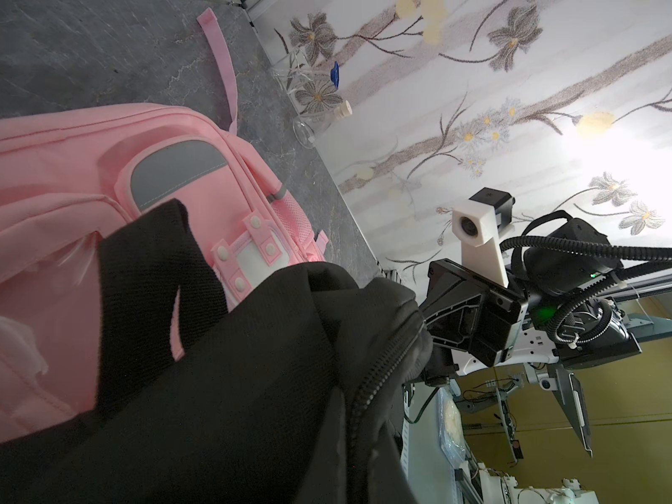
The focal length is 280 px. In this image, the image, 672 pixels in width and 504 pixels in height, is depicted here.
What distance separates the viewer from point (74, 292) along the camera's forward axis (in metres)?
0.175

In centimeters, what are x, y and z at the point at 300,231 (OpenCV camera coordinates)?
(-4.7, -2.7, 40.6)

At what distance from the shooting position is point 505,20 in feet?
1.665

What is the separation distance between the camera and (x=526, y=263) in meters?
0.292

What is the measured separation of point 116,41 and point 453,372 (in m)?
0.693

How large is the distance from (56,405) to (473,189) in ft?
2.541

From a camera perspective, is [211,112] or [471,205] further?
[211,112]

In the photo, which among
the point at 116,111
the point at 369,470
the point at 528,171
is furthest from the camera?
the point at 528,171

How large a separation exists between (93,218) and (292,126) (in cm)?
45.9

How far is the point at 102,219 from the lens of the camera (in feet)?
0.629

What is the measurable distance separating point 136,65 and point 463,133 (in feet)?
1.993

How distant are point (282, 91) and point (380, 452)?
644 millimetres

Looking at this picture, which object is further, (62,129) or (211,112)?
(211,112)

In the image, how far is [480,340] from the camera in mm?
260

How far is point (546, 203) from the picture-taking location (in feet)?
2.222

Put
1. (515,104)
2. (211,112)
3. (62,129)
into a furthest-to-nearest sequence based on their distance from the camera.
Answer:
1. (515,104)
2. (211,112)
3. (62,129)

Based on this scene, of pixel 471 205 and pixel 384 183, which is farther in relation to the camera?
pixel 384 183

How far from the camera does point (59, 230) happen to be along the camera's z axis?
170mm

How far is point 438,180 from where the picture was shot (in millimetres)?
713

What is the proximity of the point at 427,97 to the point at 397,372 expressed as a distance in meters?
0.666

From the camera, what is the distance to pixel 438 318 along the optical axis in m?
0.257

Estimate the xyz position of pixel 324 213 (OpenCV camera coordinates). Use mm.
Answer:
(-20, -75, 600)

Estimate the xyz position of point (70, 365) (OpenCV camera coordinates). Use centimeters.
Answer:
(-14.2, 5.7, 16.6)
